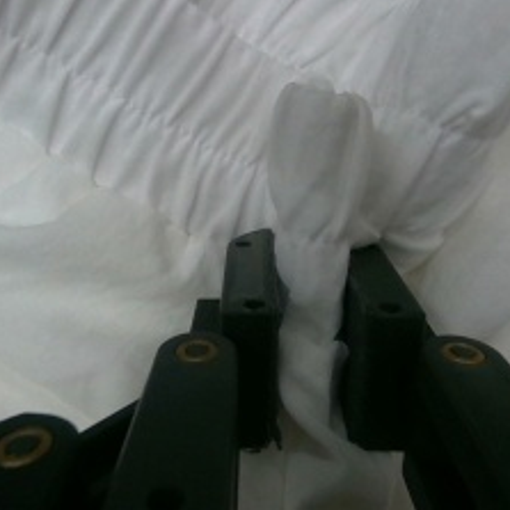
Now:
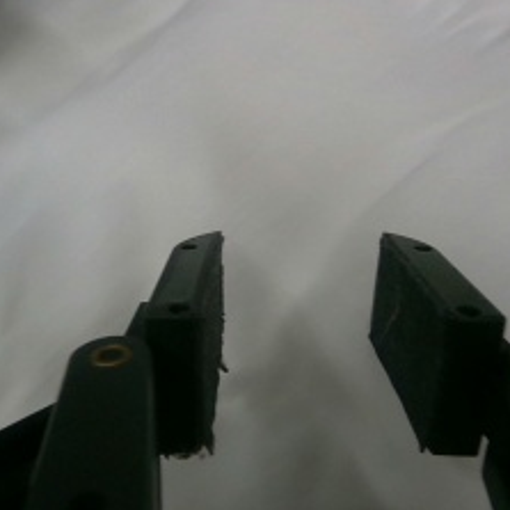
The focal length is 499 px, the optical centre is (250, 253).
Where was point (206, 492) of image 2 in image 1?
hidden
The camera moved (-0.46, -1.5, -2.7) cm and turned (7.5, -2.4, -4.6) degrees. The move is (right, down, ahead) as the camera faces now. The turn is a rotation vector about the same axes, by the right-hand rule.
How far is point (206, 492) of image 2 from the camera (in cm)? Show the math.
Match in image 1: hidden, so can't triangulate
Estimated depth ≈ 14.1 cm
